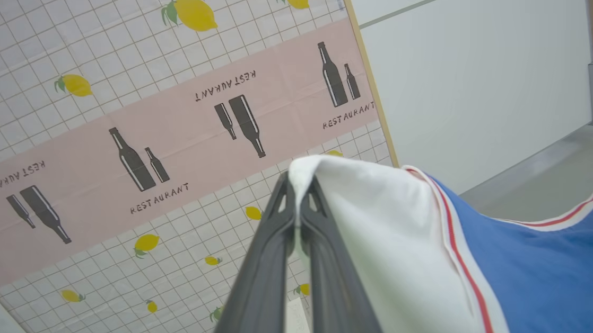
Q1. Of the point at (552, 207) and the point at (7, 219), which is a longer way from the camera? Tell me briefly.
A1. The point at (552, 207), I'd say.

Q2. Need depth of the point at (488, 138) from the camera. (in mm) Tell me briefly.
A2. Roughly 1125 mm.

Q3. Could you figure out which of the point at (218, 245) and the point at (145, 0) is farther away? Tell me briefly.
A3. The point at (218, 245) is deeper.

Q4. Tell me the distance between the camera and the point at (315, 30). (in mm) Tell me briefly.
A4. 688 mm, roughly.

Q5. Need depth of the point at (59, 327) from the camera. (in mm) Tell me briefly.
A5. It's about 728 mm away.

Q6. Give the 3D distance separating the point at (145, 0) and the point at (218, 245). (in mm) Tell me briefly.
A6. 680 mm or so.

